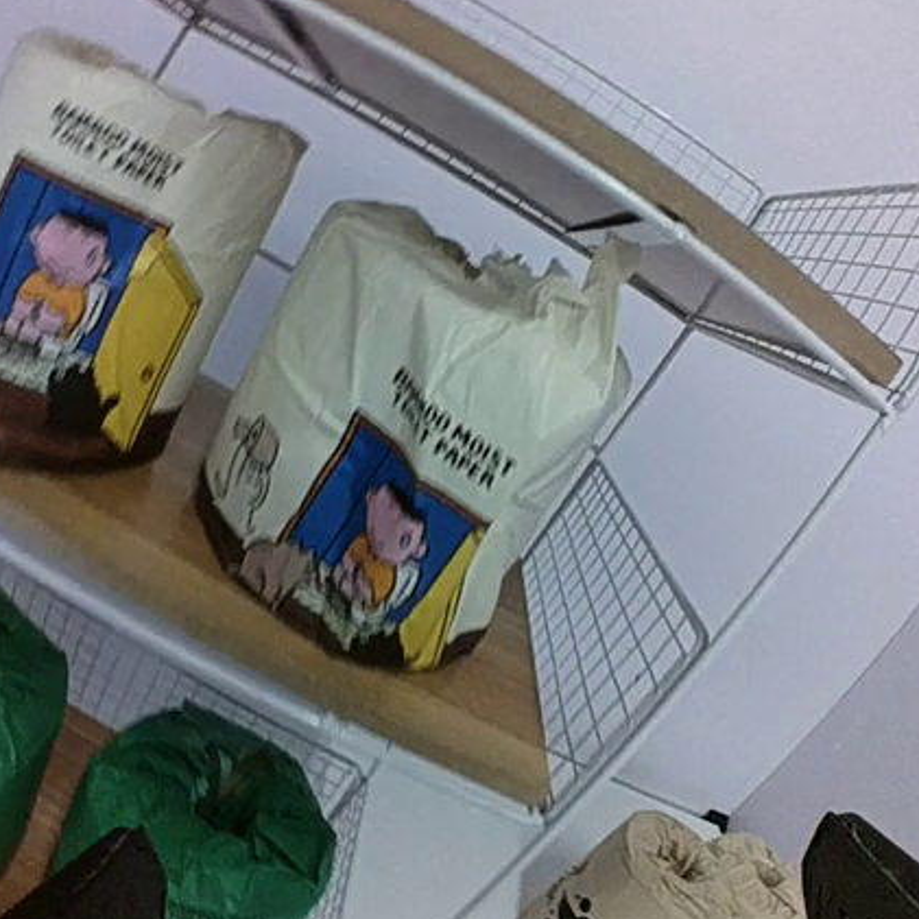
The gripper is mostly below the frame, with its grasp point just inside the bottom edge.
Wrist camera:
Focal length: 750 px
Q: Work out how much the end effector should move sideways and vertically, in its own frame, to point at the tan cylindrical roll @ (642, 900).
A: right 104 millimeters, down 331 millimeters
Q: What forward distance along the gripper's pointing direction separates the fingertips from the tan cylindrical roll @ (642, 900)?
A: 205 millimeters
